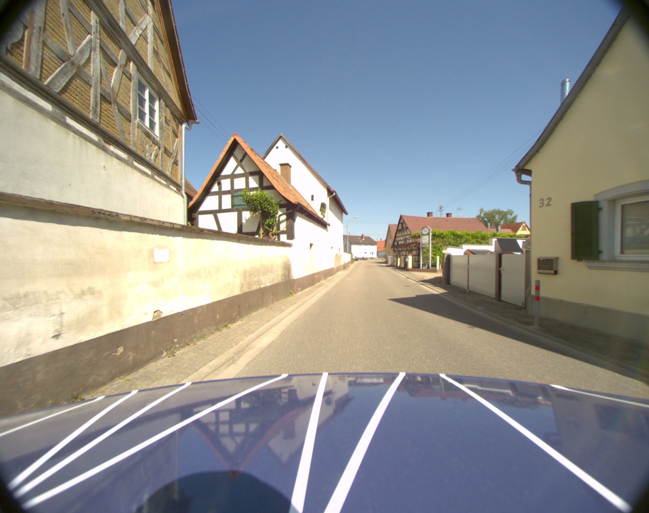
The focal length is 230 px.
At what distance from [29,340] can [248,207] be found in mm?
6770

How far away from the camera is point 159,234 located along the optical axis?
314cm

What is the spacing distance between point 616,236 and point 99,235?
326 inches

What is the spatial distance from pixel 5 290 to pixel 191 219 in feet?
28.6

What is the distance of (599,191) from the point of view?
4.47 meters

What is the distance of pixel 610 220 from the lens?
4.41m

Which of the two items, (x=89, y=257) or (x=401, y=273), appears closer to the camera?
(x=89, y=257)

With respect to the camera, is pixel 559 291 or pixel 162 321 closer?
pixel 162 321

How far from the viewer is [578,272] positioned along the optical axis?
4790 millimetres

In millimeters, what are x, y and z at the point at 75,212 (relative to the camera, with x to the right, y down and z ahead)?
(-4177, -775, 3808)

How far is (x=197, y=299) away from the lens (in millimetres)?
3894

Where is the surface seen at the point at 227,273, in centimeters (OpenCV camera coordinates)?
(-205, 31, 476)

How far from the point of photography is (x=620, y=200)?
4.33m

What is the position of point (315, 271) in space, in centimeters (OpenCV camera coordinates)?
(-54, 62, 1146)

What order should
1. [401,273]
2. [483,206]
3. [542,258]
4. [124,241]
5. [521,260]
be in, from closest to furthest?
[124,241] → [542,258] → [521,260] → [401,273] → [483,206]

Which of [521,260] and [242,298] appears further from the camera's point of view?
[521,260]

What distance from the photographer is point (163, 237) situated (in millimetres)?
3210

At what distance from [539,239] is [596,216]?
115cm

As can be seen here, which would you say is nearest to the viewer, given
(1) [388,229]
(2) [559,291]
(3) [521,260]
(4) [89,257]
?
(4) [89,257]

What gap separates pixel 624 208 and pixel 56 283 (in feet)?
28.1

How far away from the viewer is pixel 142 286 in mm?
2960

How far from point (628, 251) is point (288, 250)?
808cm

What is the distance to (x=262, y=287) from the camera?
20.6 ft
